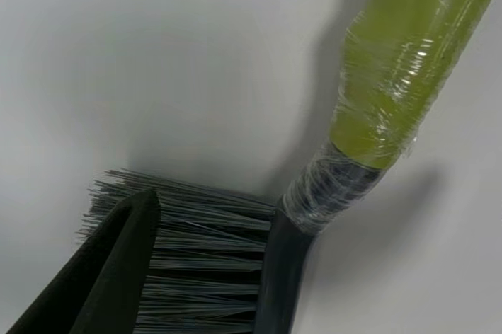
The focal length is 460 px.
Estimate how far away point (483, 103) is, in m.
0.142
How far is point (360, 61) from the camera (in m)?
0.113
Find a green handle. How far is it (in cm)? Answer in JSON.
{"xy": [408, 33], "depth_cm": 10.6}
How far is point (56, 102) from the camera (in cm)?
15.6
